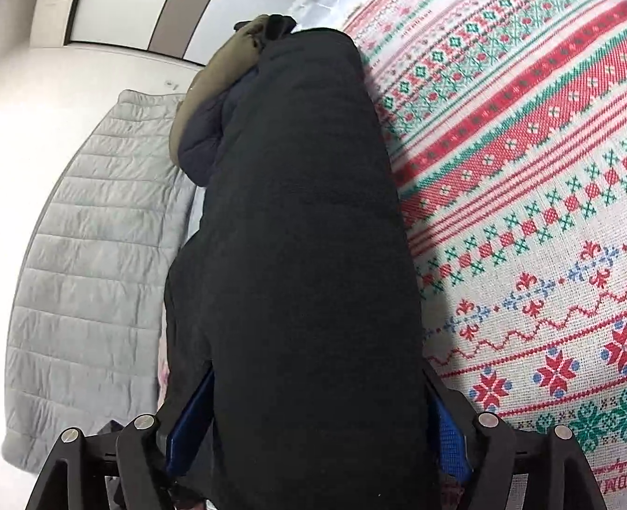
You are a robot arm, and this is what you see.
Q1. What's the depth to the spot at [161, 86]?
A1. 1442 millimeters

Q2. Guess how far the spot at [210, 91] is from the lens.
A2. 672 millimeters

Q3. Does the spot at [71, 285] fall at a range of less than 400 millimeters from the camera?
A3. No

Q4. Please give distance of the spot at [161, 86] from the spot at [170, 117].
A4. 526 millimeters

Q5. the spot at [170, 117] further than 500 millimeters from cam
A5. Yes

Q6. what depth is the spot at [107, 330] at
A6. 726 millimeters

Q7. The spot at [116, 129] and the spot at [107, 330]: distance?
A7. 977 millimeters

